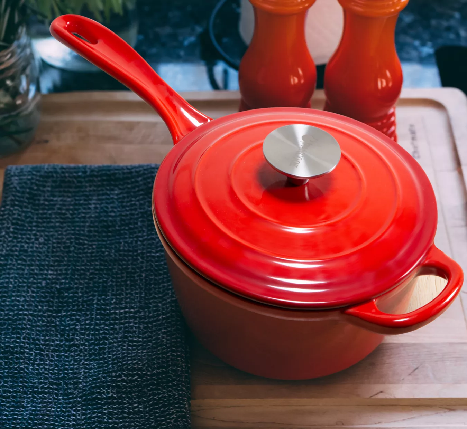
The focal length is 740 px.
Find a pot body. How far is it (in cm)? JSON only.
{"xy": [273, 329], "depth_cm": 47.6}
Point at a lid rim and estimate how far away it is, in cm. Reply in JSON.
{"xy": [253, 275], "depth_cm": 45.7}
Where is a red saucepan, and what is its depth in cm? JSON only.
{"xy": [283, 225], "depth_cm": 47.5}
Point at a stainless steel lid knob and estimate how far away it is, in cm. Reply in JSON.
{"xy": [301, 151], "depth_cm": 49.1}
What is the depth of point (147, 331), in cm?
56.6
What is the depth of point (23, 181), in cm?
65.6
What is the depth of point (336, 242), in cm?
47.0
